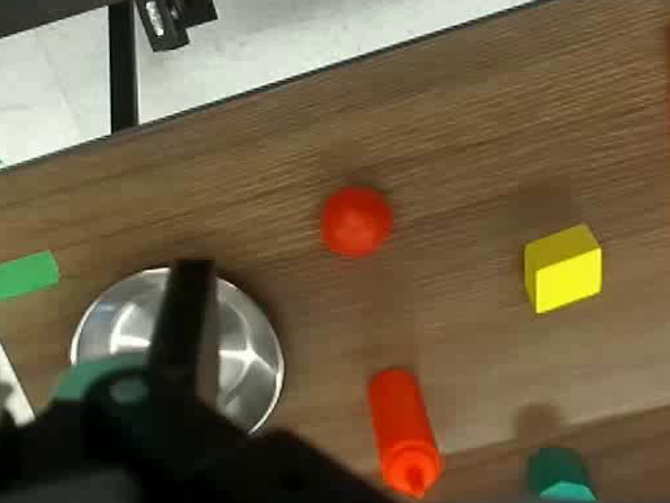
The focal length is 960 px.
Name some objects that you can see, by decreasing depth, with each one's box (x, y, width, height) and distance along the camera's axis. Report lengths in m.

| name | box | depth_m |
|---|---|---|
| green block | [526, 446, 71, 57] | 0.654 |
| metal bowl | [71, 268, 214, 164] | 0.644 |
| red ball | [321, 187, 72, 70] | 0.575 |
| orange bottle | [368, 367, 75, 131] | 0.575 |
| yellow cube | [524, 225, 78, 89] | 0.565 |

